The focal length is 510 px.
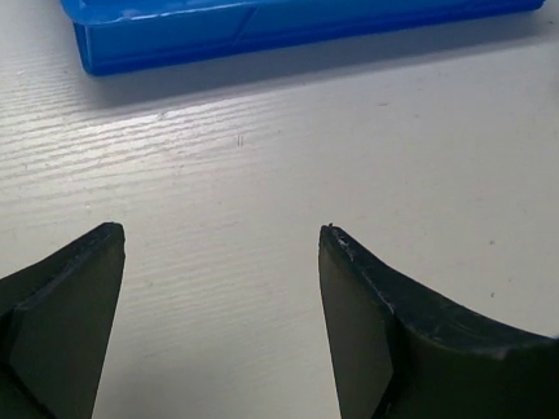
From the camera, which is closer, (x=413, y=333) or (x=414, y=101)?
(x=413, y=333)

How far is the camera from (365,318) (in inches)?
3.77

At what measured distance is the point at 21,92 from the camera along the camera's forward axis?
0.267 metres

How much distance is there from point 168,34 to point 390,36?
166 mm

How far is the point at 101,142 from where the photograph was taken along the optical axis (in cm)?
27.9

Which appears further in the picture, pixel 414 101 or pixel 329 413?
pixel 414 101

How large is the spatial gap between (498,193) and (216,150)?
201 millimetres

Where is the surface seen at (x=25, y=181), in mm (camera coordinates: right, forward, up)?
(-138, 265, 15)

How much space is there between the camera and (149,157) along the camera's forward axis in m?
0.288

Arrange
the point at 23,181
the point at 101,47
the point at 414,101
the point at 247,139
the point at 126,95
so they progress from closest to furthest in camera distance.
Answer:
the point at 101,47 → the point at 23,181 → the point at 126,95 → the point at 247,139 → the point at 414,101

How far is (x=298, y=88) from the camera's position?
0.320 m

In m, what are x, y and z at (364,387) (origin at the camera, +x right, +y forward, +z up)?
(0.016, 0.098, -0.033)

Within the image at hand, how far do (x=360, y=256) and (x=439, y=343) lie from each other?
5.1 cm

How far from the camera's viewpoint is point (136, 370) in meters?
0.279

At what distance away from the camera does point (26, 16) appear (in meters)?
0.269

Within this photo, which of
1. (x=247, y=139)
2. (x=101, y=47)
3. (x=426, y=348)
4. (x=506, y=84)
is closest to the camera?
(x=426, y=348)

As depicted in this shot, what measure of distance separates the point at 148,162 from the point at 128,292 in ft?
0.244

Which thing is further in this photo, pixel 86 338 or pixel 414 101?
pixel 414 101

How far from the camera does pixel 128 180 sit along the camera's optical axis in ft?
0.929

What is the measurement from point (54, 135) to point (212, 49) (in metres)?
0.102

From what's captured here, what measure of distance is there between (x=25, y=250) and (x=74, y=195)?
0.039 m

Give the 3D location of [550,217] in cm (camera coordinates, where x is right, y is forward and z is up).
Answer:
(19.2, 37.8, -0.5)

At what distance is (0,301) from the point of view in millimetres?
85
